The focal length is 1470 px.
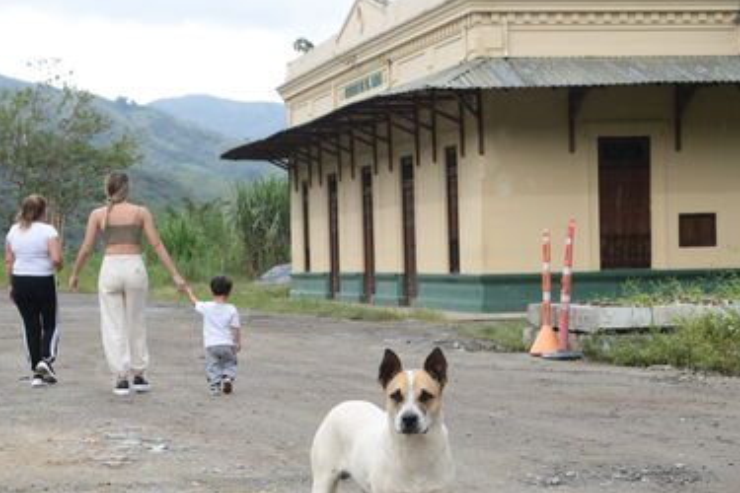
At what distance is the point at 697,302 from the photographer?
1580cm

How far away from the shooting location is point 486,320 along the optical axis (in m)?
22.7

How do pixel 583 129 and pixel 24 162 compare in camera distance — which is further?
pixel 24 162

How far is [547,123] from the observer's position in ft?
81.0

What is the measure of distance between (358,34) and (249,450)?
23494 millimetres

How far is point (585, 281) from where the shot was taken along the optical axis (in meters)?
24.5

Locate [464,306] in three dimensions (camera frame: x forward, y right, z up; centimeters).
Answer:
(2501, 161, -102)

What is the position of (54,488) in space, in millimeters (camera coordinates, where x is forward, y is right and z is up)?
(7773, -1672, -1280)

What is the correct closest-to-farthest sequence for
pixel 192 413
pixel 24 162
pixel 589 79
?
pixel 192 413 < pixel 589 79 < pixel 24 162

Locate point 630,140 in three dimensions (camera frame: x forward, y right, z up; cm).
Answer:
(2514, 444, 180)

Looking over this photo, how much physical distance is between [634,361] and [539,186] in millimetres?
9893

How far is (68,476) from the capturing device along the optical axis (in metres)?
8.16

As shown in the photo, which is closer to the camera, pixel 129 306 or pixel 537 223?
pixel 129 306

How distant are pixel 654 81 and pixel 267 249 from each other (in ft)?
72.9

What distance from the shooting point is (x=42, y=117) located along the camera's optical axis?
63.7 metres

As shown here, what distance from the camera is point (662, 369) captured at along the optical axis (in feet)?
47.5

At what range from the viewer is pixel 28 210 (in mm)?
12849

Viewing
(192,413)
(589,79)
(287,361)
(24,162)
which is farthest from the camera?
(24,162)

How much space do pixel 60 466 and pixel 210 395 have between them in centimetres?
372

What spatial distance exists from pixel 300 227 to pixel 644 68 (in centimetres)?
1460

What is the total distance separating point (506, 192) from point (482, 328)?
4.55 m

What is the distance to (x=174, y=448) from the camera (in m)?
9.18
